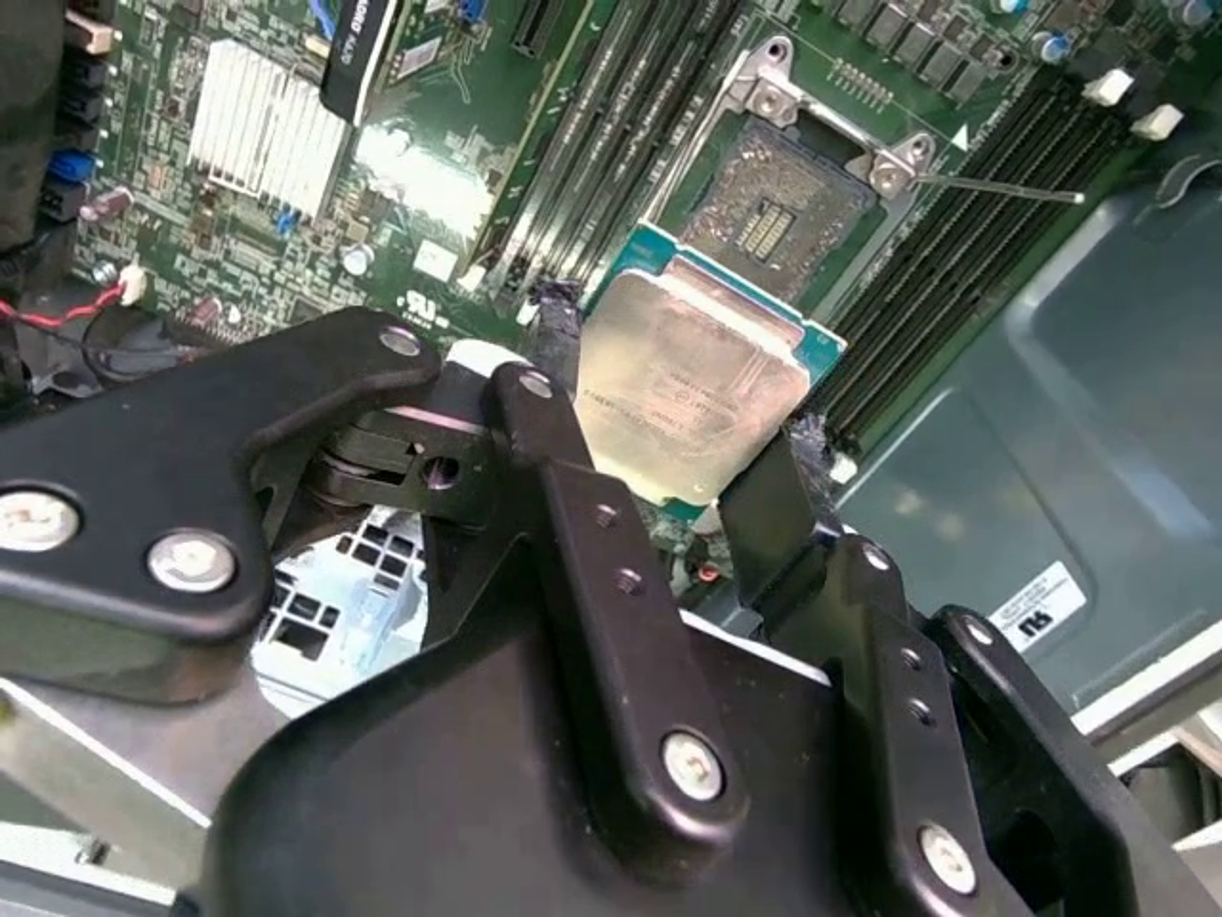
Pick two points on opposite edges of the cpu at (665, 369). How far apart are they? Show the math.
True size ~ 4.4 cm
Opposite edges: (584, 318), (773, 437)
Size in pixels = sqrt((773 - 584)**2 + (437 - 318)**2) = 223 px
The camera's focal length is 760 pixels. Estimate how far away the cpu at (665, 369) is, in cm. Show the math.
Distance from the camera = focal length * true size / size in pixels = 760 * 4.4 / 223 = 15.0 cm
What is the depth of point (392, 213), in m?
0.264
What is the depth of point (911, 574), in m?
0.258
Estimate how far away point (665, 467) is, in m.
0.153
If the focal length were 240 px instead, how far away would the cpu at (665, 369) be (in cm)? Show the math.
Distance from the camera = focal length * true size / size in pixels = 240 * 4.4 / 223 = 4.7 cm
